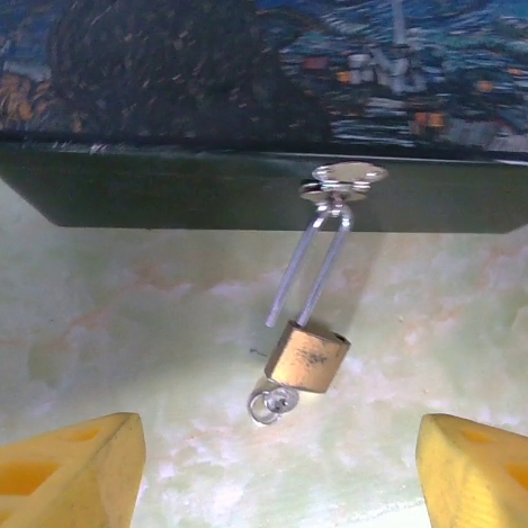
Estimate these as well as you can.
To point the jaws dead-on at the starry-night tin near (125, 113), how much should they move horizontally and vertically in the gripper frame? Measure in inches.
1.8 in left; 2.0 in up

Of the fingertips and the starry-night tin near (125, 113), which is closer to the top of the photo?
The starry-night tin near (125, 113)

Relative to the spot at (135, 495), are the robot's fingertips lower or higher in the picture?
Higher

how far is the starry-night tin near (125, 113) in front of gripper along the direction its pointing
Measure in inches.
2.4 in

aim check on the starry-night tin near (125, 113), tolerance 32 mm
Nope

